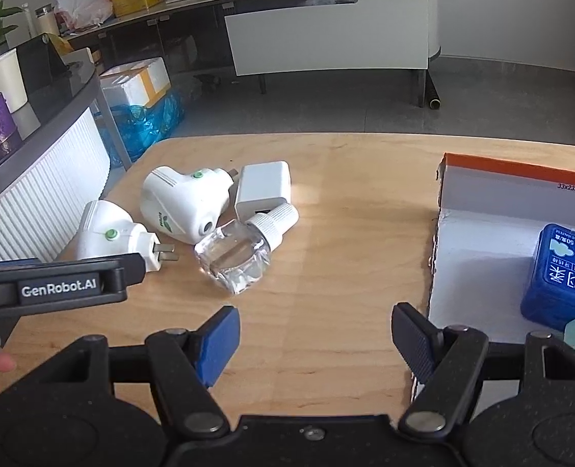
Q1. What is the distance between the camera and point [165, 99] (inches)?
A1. It's roughly 47.2 inches from the lens.

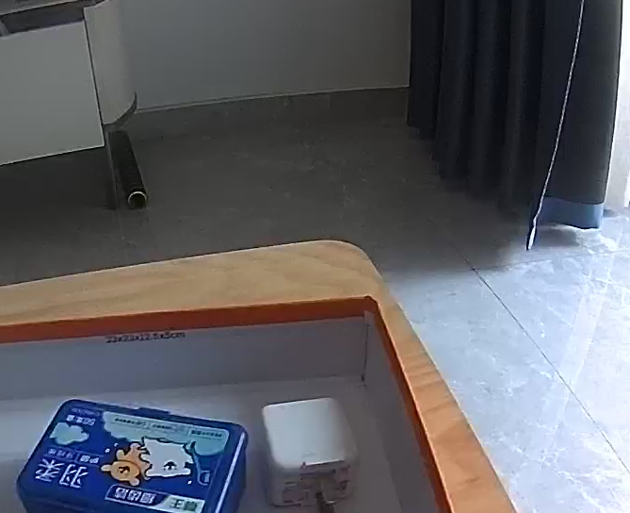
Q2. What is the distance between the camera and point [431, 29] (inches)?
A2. It's roughly 56.4 inches from the lens.

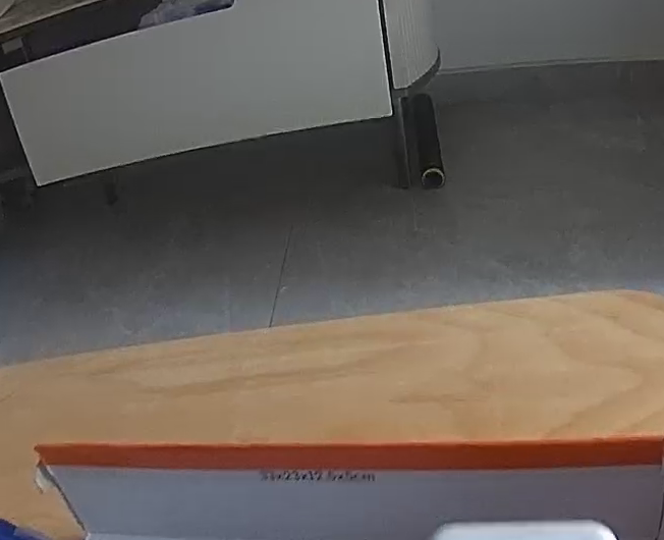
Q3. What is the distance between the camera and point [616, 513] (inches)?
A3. It's roughly 8.3 inches from the lens.

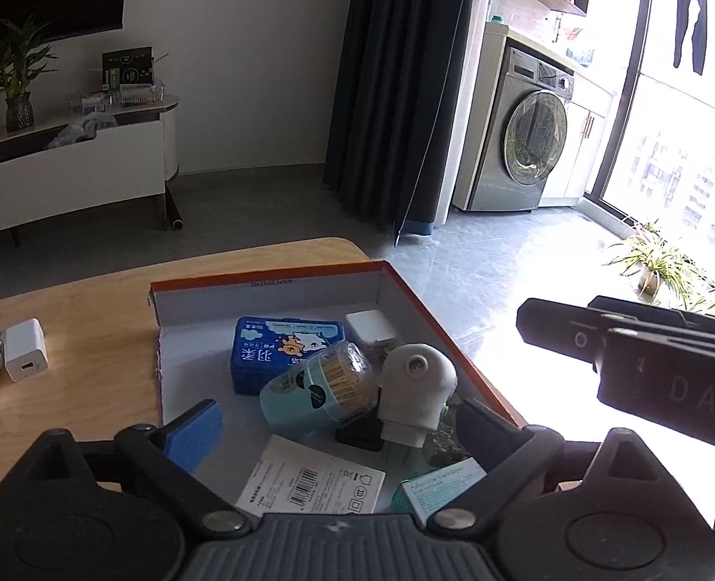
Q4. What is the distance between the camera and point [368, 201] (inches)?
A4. It's roughly 54.6 inches from the lens.

